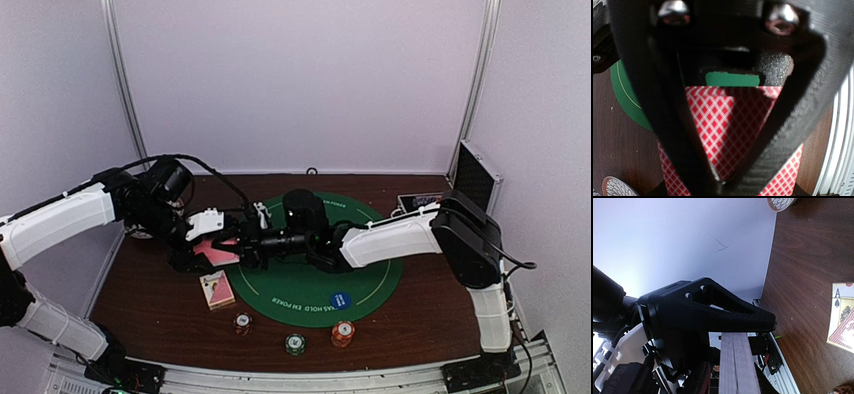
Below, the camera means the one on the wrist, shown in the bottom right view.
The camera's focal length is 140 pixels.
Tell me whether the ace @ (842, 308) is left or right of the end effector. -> Measured against the claw, the ace @ (842, 308) lies right.
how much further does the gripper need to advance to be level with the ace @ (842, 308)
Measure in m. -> The approach-axis offset between the TCP and the ace @ (842, 308) is 0.062 metres.
